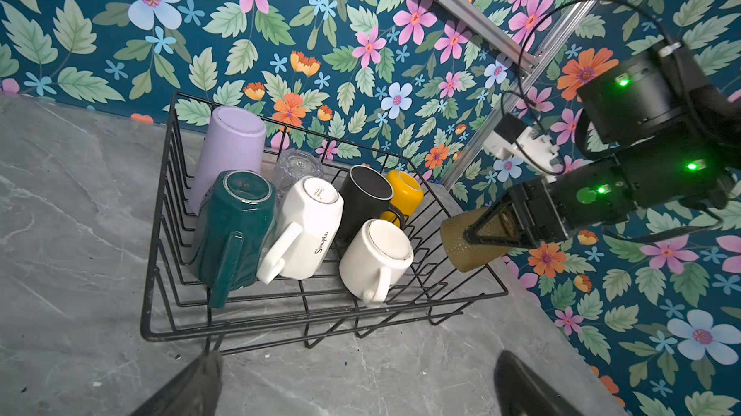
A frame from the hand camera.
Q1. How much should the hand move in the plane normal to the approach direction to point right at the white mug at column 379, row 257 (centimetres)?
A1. 2.9 centimetres right; 12.2 centimetres down.

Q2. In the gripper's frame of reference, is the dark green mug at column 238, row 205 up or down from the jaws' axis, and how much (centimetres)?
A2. 2.7 centimetres down.

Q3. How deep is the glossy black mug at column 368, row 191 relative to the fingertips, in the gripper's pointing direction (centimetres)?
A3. 31.9 centimetres.

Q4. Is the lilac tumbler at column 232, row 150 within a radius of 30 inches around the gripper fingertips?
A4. Yes.

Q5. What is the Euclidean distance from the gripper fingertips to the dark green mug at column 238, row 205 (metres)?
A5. 0.210 metres.

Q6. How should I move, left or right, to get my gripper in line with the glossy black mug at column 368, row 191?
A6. Right.

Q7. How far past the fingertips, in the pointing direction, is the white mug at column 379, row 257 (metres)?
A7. 0.229 metres.

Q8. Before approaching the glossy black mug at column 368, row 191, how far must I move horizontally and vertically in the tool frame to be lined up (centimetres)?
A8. 1.8 centimetres right; 7.5 centimetres down.

